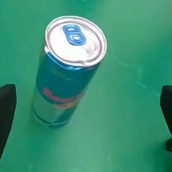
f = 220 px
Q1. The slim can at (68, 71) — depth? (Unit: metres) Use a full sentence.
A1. In this image, the depth of the slim can at (68, 71) is roughly 0.172 m.

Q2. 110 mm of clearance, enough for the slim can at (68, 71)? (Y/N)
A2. Y

